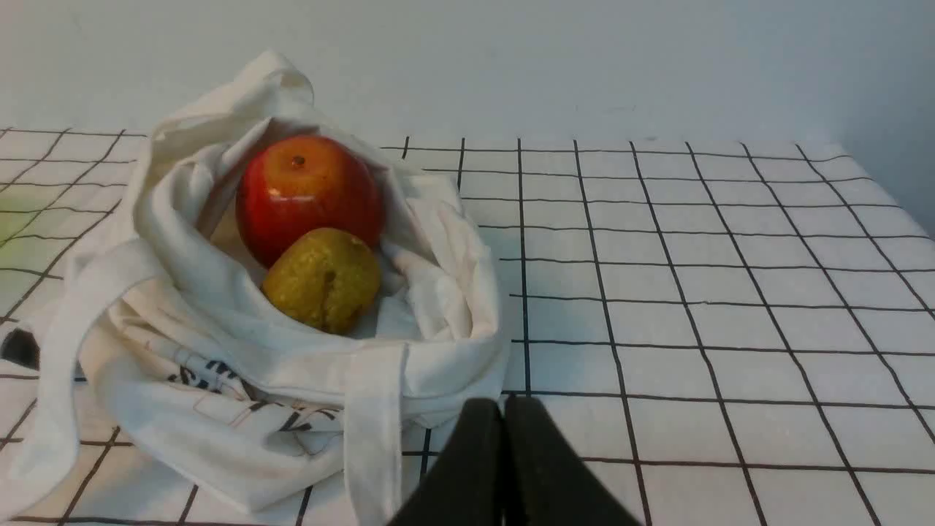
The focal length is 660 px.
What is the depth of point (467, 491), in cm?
8.4
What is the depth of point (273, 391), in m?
0.284
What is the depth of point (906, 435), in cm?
34.3
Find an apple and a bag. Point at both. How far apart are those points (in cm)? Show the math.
Apple: at (310, 188), depth: about 36.5 cm
Bag: at (264, 402), depth: about 27.1 cm
Difference in the image plane: about 10.0 cm
Depth difference = 36.5 - 27.1 = 9.4 cm
Total distance = sqrt(difference in the image plane^2 + depth difference^2) = sqrt(10.0^2 + 9.4^2) = 13.7 cm
